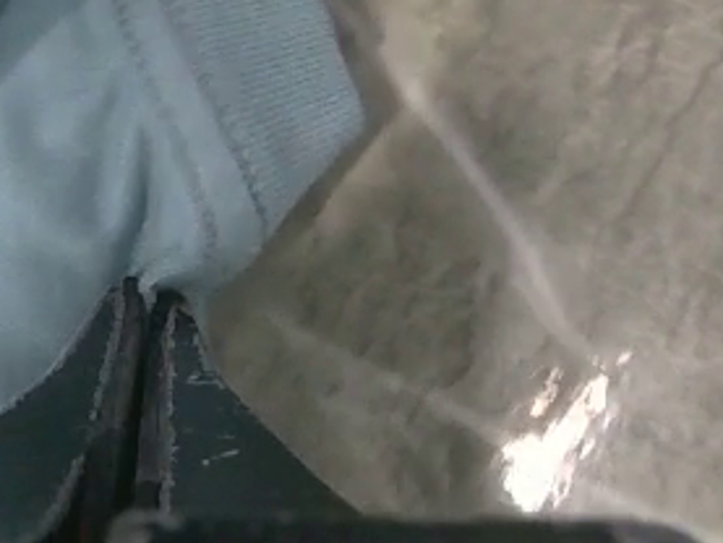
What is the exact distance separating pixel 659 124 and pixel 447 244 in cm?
3.5

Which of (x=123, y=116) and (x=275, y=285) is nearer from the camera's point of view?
(x=123, y=116)

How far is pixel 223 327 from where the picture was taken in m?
0.165

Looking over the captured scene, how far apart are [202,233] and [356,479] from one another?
0.051 m

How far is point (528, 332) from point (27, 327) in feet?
0.245

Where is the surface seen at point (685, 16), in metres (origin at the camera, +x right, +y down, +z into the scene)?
(0.046, -0.037, 0.153)

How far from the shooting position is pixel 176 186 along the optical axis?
5.52 inches

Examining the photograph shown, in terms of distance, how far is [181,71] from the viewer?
5.50 inches

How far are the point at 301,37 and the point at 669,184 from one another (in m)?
0.058

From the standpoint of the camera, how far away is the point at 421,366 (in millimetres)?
164

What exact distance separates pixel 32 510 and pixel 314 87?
87 mm

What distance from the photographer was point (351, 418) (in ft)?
0.544

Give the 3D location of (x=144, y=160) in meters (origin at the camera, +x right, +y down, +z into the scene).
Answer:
(-0.030, -0.015, 0.140)

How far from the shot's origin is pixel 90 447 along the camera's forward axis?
87 millimetres

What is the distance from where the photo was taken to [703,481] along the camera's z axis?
0.163 meters

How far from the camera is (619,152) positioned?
0.513 feet

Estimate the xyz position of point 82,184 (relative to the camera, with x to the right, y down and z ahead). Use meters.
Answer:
(-0.039, -0.012, 0.138)

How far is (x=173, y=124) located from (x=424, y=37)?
42mm

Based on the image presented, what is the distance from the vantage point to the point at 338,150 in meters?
0.149

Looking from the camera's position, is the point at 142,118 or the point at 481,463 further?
the point at 481,463
